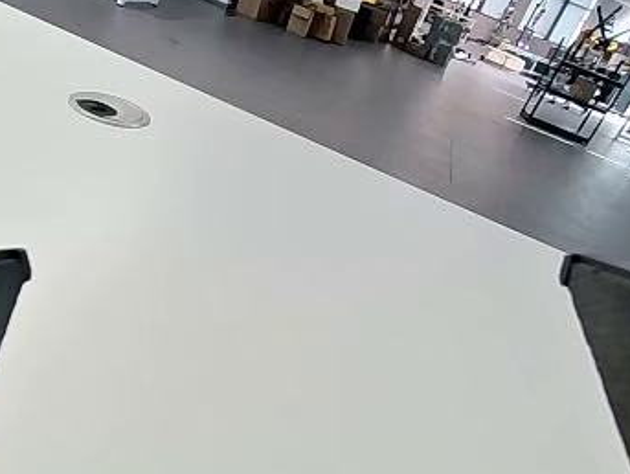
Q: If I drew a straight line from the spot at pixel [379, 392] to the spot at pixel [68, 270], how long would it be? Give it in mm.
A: 145
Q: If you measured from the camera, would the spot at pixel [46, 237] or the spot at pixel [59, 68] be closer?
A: spot at pixel [46, 237]
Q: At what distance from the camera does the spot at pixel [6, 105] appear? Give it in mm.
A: 361
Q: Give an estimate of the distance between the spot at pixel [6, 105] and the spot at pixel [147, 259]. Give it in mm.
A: 181
